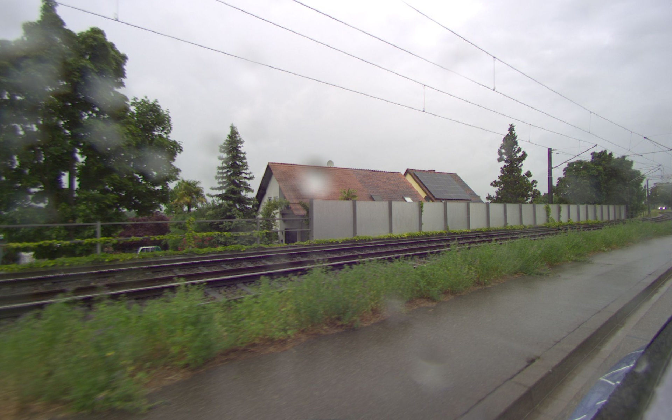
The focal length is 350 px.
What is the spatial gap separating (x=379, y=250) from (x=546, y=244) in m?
6.09

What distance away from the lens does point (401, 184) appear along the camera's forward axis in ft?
136

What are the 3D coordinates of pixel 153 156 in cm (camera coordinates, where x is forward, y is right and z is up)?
(1339, -686, 184)

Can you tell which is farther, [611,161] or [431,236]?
[611,161]

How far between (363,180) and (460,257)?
3207 centimetres

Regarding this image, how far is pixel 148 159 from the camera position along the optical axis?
515 inches

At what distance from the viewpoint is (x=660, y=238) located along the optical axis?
15131 mm

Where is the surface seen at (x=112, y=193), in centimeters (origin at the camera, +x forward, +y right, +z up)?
(1148, -723, 42)

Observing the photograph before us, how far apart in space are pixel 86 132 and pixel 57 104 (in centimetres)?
100

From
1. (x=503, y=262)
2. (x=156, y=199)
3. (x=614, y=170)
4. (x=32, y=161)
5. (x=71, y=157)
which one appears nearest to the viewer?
(x=503, y=262)

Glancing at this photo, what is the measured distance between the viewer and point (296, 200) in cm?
3081

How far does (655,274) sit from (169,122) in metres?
15.2

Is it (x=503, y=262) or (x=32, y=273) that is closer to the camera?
(x=503, y=262)

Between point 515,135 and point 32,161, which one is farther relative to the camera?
point 515,135

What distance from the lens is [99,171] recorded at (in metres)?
11.7

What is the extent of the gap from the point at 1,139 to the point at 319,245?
10.00m

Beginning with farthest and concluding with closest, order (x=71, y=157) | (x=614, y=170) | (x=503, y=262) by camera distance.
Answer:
(x=614, y=170) → (x=71, y=157) → (x=503, y=262)

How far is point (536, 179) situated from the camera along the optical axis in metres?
46.8

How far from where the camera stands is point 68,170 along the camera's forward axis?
1085 centimetres

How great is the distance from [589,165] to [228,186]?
4076 centimetres

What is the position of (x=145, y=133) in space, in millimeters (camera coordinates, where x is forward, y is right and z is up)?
(13199, -7062, 2649)

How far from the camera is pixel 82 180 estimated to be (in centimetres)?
1150

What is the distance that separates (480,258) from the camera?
6.35 metres
